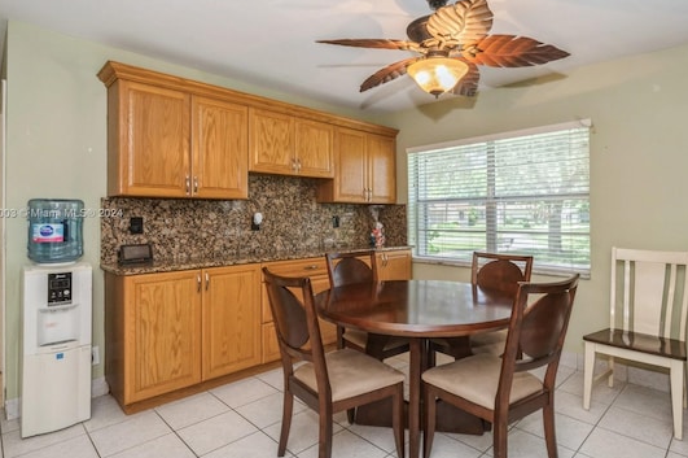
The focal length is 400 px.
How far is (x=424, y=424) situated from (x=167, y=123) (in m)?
2.58

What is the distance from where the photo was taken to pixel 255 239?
12.4ft

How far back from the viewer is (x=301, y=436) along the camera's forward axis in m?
2.36

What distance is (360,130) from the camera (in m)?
4.23

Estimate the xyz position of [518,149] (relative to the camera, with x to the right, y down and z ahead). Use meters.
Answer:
(1.60, -0.72, 3.52)

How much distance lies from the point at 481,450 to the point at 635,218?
207cm

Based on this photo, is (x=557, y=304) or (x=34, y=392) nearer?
(x=557, y=304)

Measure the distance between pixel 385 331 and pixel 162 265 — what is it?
1.79 m

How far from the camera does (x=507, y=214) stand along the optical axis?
365cm

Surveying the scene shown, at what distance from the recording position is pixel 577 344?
322 centimetres

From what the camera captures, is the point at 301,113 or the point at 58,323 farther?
the point at 301,113

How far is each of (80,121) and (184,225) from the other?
1.01m

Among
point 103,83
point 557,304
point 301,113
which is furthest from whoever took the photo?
point 301,113

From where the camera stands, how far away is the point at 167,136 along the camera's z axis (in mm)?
2953

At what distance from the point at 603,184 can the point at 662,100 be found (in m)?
0.71

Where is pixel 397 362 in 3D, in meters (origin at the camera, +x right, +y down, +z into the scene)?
(0.46, 1.14, 3.45)

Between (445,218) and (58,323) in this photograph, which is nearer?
(58,323)

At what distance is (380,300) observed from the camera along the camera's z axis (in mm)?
2267

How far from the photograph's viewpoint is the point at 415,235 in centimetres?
449

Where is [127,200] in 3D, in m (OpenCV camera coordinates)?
(-1.61, -0.22, 3.11)

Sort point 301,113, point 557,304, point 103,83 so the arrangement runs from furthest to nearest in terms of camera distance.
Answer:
point 301,113 → point 103,83 → point 557,304

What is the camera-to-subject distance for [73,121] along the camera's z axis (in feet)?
9.45

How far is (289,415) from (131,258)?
1731 mm
